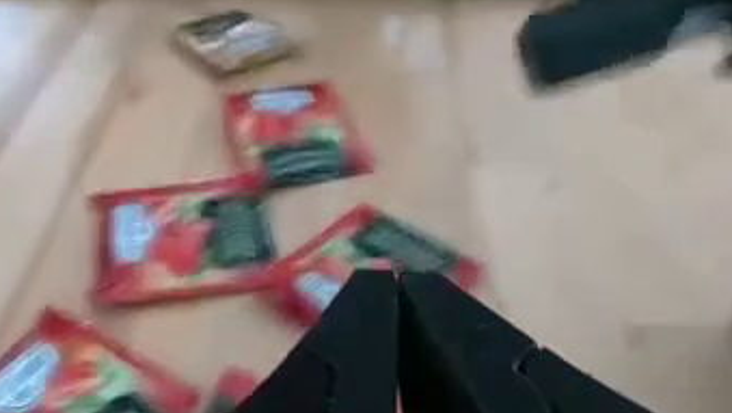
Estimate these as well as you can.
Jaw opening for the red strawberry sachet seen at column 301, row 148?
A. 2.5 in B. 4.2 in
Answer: A
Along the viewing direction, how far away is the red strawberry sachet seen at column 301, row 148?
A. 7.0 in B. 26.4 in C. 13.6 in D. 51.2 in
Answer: C
